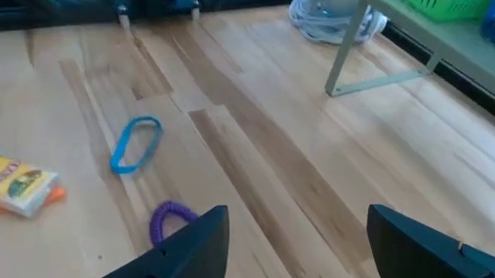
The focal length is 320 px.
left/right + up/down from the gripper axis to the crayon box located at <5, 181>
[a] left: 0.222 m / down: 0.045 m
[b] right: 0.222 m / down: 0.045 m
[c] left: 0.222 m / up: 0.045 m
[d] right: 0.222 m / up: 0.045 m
a
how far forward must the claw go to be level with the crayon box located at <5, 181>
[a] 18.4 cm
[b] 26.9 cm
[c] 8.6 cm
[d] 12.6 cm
d
